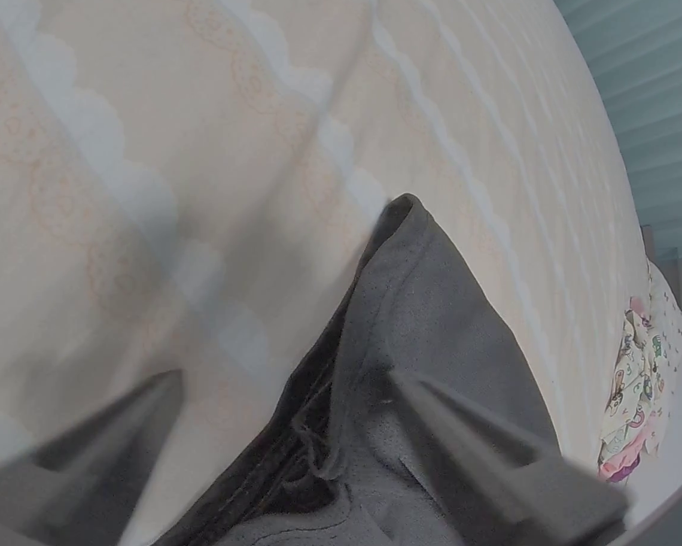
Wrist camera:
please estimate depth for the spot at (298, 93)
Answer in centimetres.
11.0
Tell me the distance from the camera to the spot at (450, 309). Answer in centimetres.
16.8
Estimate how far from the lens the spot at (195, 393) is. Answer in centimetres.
8.7
